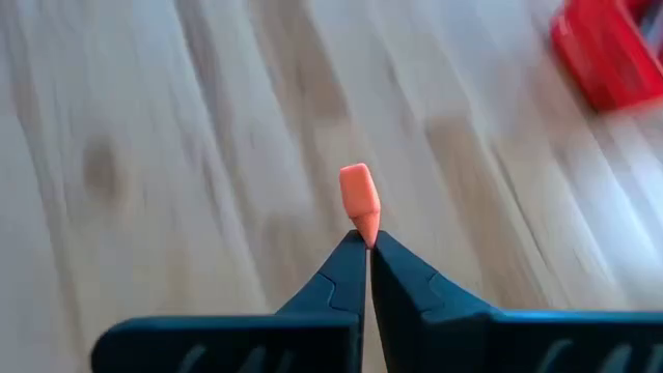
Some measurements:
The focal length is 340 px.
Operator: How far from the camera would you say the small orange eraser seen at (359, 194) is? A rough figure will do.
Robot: Around 4 inches.
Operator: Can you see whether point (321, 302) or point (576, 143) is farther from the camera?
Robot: Point (576, 143).
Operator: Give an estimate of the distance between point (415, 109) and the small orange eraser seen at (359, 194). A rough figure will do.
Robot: Around 6 inches.
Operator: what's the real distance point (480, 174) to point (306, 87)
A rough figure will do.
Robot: Around 5 inches.
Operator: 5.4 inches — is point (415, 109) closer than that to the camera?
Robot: No.
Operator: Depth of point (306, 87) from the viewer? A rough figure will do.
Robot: Around 9 inches.
